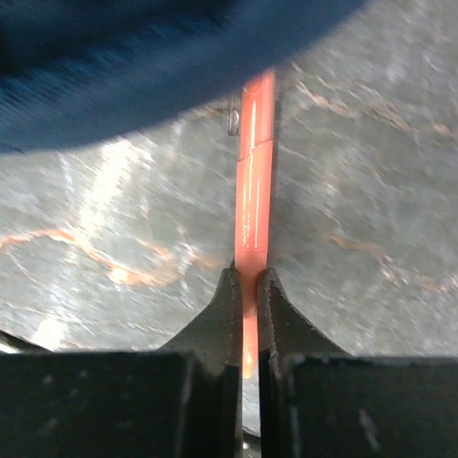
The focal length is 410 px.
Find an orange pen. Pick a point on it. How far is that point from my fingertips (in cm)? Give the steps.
Where the fingertips would meet: pixel (253, 277), depth ≈ 15.0 cm
Orange pen: pixel (252, 217), depth ≈ 14.1 cm
Ahead = object depth - fingertip depth = 14.1 - 15.0 = -0.9 cm
Right of the fingertips ≈ 0.0 cm
Down from the fingertips ≈ -2.1 cm
Distance = sqrt(ahead^2 + right^2 + down^2) = sqrt((-0.9)^2 + 0.0^2 + (-2.1)^2) = 2.3 cm
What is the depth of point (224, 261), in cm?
15.3
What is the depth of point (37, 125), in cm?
7.9
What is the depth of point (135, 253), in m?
0.152
